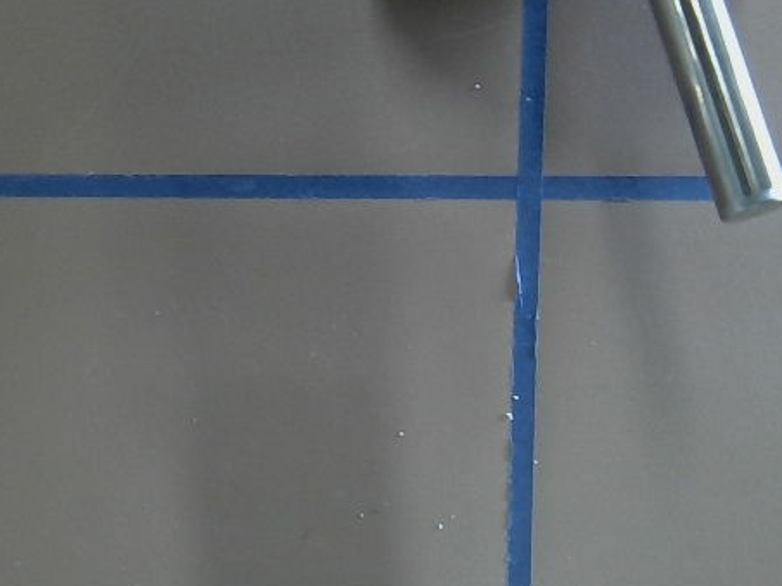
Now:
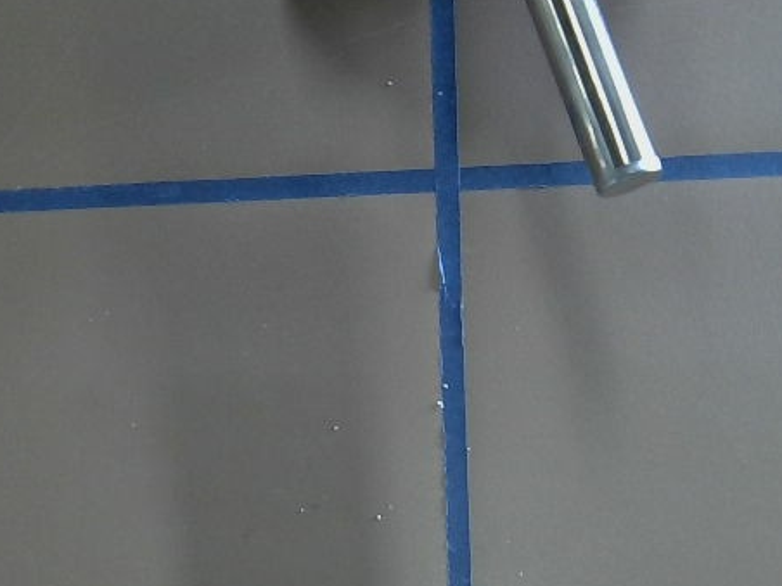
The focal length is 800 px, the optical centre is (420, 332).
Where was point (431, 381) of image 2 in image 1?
[501, 391]
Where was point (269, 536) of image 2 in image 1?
[326, 540]
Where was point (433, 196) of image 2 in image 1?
[514, 203]
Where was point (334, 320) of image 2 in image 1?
[406, 325]
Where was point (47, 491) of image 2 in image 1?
[103, 483]
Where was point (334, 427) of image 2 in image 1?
[400, 433]
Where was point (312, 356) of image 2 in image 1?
[381, 360]
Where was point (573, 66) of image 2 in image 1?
[704, 86]
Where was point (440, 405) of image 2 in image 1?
[509, 416]
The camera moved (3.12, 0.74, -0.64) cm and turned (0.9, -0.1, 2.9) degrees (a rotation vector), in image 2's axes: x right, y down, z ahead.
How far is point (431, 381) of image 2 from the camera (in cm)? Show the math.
Match in image 1: (501, 391)
Lens distortion: small
Without the rotation = (501, 391) rotated by (-0.9, 0.1, -2.9) degrees = (506, 399)
Shift in x = 506 - 431 = 75 px
Pixels from centre = 506 - 420 = 86 px
Depth = (focal length * move right - pixels from centre * move ahead) / shift = (800 * 3.12 - 86 * (-0.64)) / 75 = (2496 - (-55.04)) / 75 = 2551.04 / 75 = 34.0 cm
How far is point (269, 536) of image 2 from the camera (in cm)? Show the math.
Match in image 1: (326, 540)
Lens distortion: small
Without the rotation = (326, 540) rotated by (-0.9, 0.1, -2.9) degrees = (338, 558)
Shift in x = 338 - 269 = 69 px
Pixels from centre = 338 - 420 = -82 px
Depth = (focal length * move right - pixels from centre * move ahead) / shift = (800 * 3.12 - (-82) * (-0.64)) / 69 = (2496 - 52.48) / 69 = 2443.52 / 69 = 35.4 cm
